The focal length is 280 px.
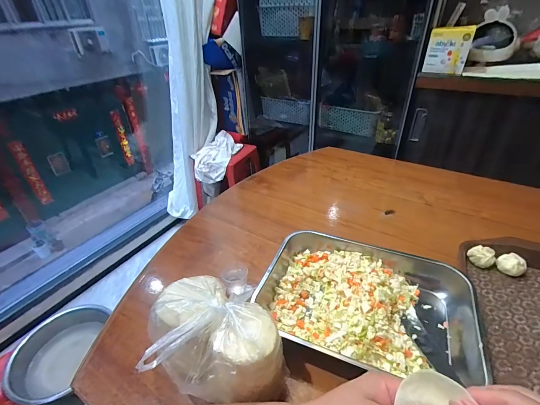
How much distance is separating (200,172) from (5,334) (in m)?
1.125

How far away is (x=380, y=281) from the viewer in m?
0.381

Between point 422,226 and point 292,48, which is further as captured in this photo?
point 292,48

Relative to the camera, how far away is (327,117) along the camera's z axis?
1.607 metres

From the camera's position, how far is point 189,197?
1.866 m

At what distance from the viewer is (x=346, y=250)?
449 mm

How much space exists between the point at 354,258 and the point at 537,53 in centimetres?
132.6

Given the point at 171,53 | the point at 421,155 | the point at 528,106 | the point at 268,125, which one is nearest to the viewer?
the point at 528,106

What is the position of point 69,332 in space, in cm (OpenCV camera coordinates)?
(-87.3, 56.8, 123.9)

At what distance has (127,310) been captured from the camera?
39.0 cm

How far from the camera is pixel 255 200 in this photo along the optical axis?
594 millimetres

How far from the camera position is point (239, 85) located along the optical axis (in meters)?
1.703

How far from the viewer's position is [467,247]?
0.445m

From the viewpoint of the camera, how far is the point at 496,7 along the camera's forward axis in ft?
3.842

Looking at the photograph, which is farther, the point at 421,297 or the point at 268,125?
the point at 268,125

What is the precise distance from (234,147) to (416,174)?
118.1 centimetres

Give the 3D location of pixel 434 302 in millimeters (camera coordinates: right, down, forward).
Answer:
(224, 137, 387)

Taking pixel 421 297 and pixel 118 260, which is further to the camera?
pixel 118 260

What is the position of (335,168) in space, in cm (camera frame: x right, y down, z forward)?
(16.7, -8.7, 72.7)

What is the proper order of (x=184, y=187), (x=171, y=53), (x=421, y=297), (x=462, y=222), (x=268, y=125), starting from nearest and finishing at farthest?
(x=421, y=297)
(x=462, y=222)
(x=171, y=53)
(x=184, y=187)
(x=268, y=125)

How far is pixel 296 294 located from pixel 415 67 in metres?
1.207

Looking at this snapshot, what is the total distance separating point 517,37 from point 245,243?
1455 mm

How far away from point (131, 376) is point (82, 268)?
1453mm
